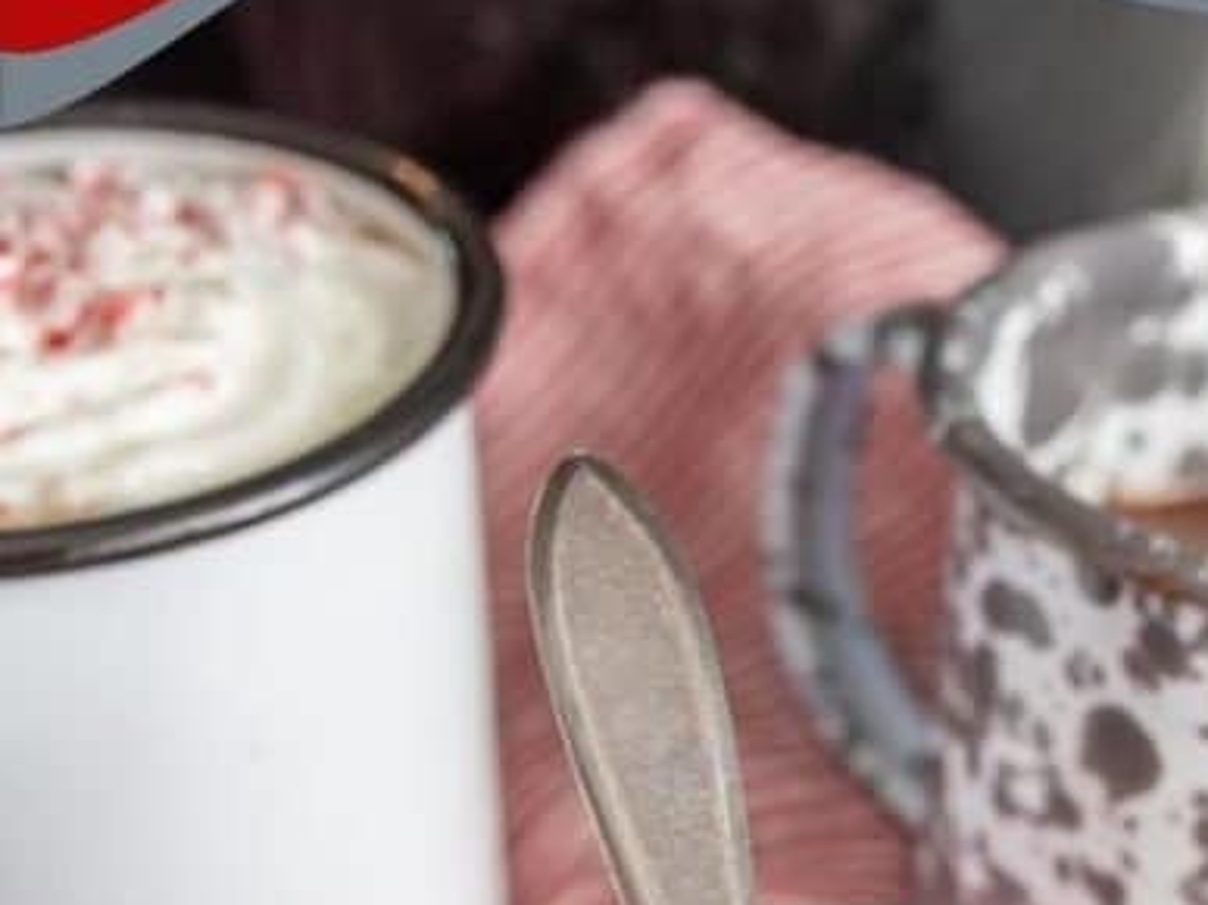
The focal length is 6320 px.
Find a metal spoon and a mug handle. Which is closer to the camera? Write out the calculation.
Metal spoon: at (675, 844), depth ≈ 48.4 cm
Mug handle: at (831, 563), depth ≈ 63.3 cm
Compare the depths: 48.4 < 63.3
Answer: metal spoon
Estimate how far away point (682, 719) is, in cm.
49.2
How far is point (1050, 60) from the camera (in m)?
0.703
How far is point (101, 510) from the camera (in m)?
0.548
